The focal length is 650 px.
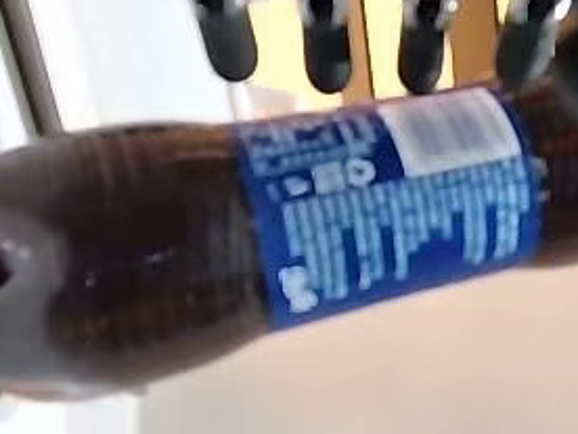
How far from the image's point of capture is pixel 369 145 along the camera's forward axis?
14.5 cm

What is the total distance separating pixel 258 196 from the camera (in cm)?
13.9

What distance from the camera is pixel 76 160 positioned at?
0.141 metres

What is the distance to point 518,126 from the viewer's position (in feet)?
0.479

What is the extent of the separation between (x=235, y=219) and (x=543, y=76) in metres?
0.079

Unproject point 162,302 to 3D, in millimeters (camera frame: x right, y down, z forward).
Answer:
(-24, 17, 133)

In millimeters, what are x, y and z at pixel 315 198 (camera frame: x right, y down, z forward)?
(6, -4, 139)

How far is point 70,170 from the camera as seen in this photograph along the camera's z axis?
13.9 centimetres

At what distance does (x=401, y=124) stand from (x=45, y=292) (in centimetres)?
8.0

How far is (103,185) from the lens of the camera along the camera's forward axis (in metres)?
0.137

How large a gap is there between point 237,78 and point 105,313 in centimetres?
6.7

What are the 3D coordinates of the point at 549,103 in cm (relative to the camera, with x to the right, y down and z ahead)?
(6.1, -2.7, 14.9)

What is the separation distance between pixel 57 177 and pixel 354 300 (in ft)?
0.210

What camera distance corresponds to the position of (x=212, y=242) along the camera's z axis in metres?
0.135

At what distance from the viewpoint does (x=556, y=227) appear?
0.147m

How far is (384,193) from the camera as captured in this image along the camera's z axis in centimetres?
14.0
